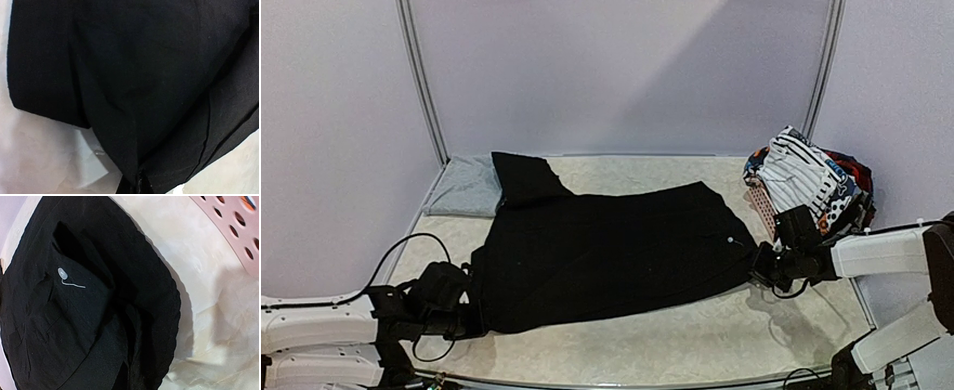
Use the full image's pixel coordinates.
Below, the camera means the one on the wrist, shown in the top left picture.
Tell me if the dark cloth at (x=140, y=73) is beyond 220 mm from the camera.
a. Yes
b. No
b
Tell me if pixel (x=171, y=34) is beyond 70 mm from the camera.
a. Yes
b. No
a
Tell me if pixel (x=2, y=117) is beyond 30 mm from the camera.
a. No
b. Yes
b
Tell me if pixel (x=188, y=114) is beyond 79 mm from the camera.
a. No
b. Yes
b
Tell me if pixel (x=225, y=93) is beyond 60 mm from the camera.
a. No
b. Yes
b
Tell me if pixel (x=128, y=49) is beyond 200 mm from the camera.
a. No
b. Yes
a
